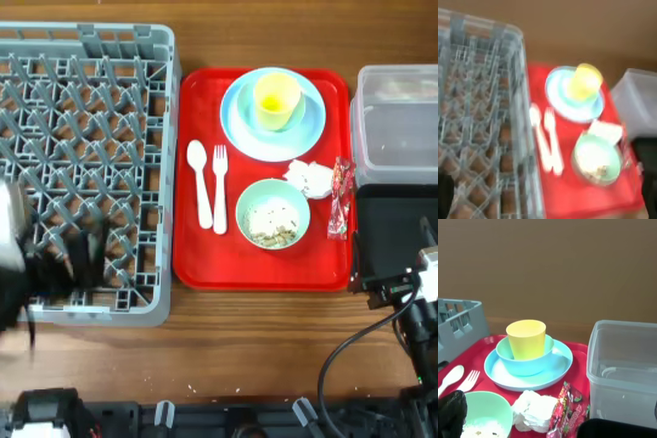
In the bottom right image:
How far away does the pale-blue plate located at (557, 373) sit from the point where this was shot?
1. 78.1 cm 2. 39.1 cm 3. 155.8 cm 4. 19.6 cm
2.

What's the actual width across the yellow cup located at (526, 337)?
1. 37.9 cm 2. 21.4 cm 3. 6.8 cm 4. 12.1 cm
3.

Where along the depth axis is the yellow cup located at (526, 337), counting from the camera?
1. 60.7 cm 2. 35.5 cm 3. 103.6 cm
2.

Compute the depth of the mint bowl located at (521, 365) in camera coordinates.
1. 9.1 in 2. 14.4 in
2.

